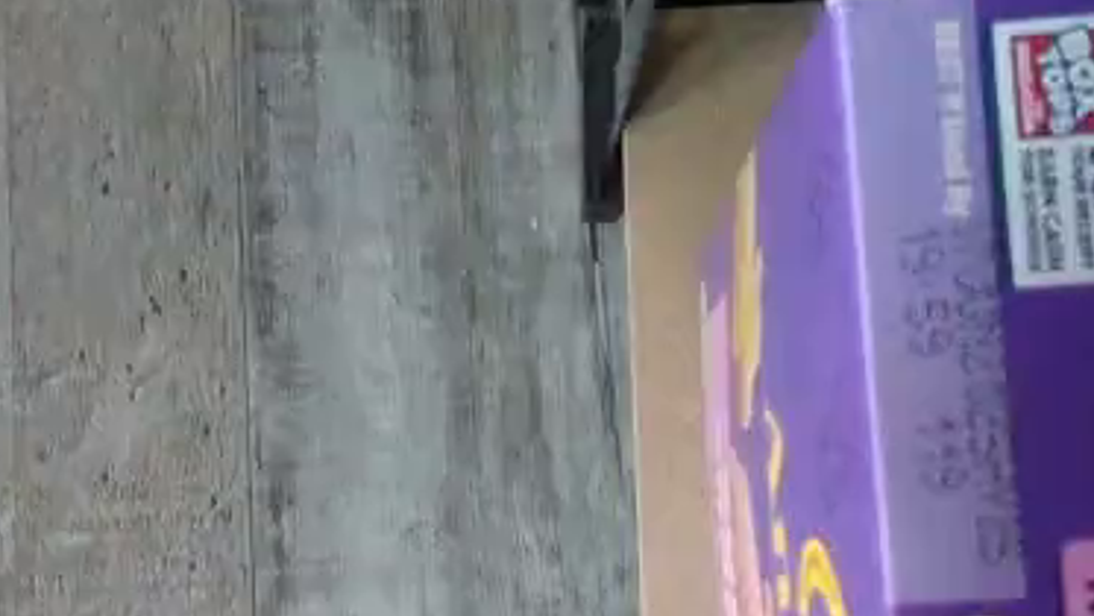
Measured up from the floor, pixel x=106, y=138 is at 0.000 m.
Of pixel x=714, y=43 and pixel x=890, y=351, pixel x=890, y=351 is higher.
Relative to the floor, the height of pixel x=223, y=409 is 0.000 m.
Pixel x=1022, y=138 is 0.275 m above the floor.
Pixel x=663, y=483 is 0.071 m above the floor.
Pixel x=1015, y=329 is 0.274 m above the floor.
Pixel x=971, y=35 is 0.274 m above the floor.
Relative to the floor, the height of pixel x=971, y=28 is 0.274 m.
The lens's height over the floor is 0.432 m.
